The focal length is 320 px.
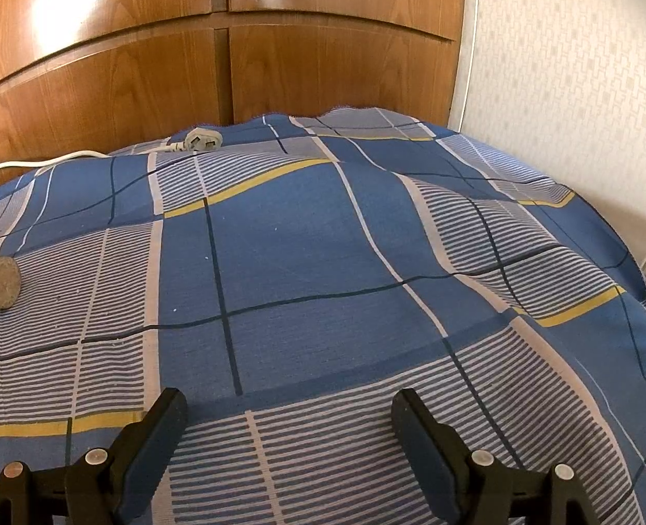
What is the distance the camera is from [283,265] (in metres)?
0.176

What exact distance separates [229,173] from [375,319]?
14.9cm

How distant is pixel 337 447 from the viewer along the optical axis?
0.099m

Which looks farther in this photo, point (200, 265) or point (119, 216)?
point (119, 216)

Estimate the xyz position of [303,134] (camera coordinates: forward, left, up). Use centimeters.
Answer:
(35.4, 2.0, 15.2)

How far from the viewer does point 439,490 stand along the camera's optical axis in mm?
63

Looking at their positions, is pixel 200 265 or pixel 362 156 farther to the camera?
pixel 362 156

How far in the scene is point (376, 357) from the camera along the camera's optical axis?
0.132m

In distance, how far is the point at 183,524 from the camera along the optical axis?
0.224 ft

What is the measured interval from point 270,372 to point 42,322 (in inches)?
5.40

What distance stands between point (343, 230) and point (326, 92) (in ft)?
1.063

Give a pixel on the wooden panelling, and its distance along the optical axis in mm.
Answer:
(89,73), 274 mm

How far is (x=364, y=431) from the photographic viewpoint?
0.105 metres

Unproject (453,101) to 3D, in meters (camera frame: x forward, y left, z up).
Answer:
(0.501, -0.246, 0.303)

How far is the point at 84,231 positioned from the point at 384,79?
18.01 inches

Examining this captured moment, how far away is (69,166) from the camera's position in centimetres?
24.9

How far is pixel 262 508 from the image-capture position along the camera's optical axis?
7.8 centimetres

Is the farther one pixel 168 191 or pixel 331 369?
pixel 168 191
